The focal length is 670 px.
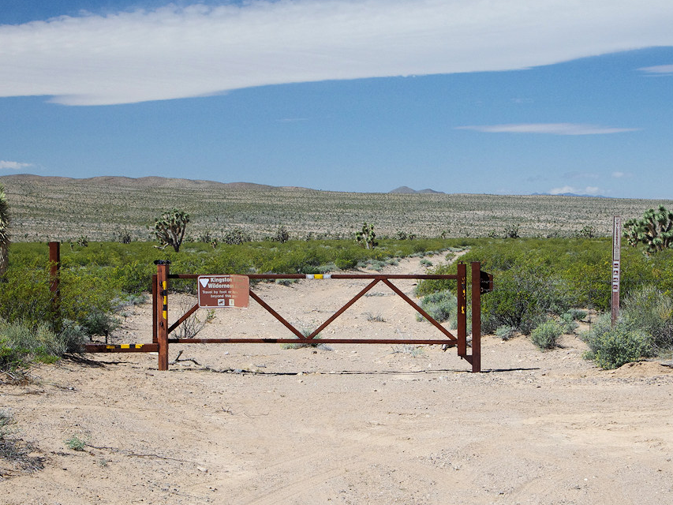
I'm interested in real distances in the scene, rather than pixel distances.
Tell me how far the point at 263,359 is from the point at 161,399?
139 inches

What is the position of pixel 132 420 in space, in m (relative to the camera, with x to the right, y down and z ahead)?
(-2.15, 1.77, 7.03)

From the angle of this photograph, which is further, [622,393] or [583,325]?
[583,325]

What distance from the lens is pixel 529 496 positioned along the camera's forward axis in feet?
16.9

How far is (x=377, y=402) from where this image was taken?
842 cm

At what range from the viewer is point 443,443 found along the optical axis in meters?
6.53

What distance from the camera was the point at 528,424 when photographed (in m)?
7.15

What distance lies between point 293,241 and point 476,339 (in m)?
45.7

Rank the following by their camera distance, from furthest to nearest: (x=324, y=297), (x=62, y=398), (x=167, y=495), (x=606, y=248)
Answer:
(x=606, y=248)
(x=324, y=297)
(x=62, y=398)
(x=167, y=495)

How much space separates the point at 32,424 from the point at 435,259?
35.9 metres

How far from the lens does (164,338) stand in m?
9.92

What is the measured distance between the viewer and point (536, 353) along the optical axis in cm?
1198

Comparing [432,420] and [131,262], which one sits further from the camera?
[131,262]

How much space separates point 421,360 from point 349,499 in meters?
6.50

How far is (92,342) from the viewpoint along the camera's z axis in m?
11.3

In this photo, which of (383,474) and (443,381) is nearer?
(383,474)

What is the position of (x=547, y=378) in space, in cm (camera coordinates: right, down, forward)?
(302, 180, 967)

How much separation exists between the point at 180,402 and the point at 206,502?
3.20m

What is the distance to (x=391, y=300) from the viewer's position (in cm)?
2056

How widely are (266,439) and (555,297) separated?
9258 millimetres

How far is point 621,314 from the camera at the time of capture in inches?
471

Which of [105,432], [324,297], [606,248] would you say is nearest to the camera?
[105,432]

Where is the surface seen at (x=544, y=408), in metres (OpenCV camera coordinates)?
(2.42, 1.81, 7.86)
